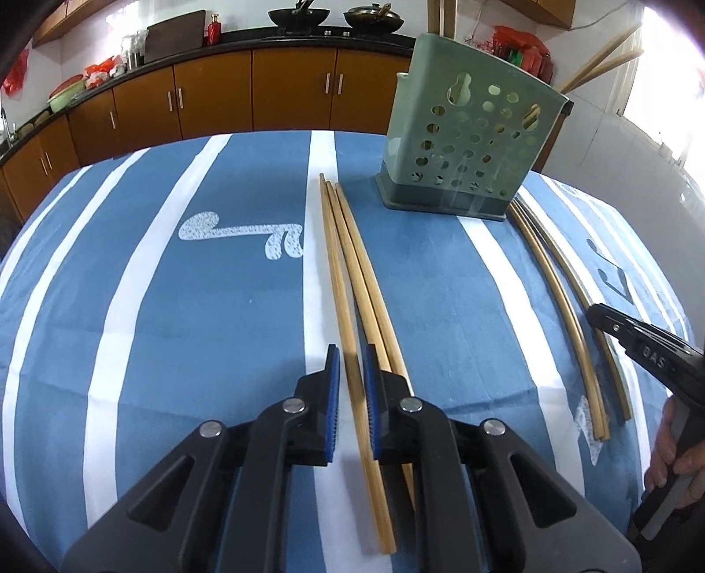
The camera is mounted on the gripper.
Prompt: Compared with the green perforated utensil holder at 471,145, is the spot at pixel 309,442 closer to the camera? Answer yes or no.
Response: Yes

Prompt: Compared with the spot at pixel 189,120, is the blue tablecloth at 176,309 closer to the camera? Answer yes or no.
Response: Yes

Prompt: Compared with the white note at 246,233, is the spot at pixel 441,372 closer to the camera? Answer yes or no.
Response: Yes

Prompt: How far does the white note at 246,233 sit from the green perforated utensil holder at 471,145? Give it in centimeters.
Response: My estimate is 17.9 cm.

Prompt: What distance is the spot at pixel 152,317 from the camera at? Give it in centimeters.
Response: It's 12.7 cm away.

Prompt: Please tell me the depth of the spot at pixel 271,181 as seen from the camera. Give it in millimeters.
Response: I'd say 222 mm.

